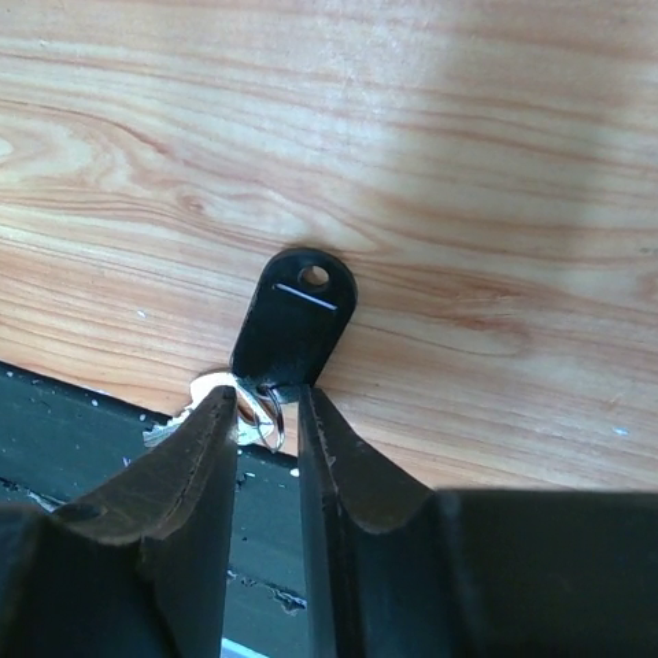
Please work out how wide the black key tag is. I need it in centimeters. 2
